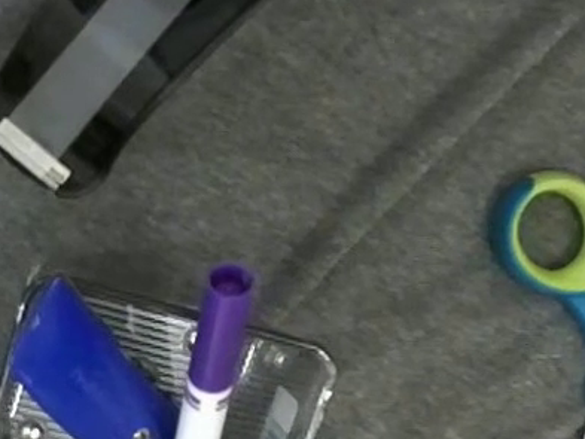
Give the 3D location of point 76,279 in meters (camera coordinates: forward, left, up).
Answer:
(0.392, 0.078, -0.021)

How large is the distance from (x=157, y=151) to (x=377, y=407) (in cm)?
13.4

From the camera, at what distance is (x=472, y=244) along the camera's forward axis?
1.419 feet

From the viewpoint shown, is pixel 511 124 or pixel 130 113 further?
pixel 511 124

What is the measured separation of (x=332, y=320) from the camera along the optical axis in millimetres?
423

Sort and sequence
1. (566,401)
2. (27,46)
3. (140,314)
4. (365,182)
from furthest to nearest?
1. (566,401)
2. (365,182)
3. (140,314)
4. (27,46)

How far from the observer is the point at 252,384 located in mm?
364

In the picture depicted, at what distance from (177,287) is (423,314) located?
9.6 cm

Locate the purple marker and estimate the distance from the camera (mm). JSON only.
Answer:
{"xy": [207, 399], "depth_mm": 332}

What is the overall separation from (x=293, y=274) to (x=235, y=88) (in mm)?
72

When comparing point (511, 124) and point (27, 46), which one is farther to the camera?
point (511, 124)

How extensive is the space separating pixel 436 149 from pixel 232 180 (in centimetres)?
7.2

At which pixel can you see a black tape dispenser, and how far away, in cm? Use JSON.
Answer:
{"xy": [124, 14], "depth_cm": 33.0}

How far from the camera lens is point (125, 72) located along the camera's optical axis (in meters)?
0.33

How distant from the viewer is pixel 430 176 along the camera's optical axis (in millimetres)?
424

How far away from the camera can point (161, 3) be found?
0.33 meters

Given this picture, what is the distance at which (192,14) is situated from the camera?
340 mm

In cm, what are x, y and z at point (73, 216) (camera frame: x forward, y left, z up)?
(39.1, 7.9, 0.2)

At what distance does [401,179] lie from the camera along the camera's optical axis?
16.08 inches
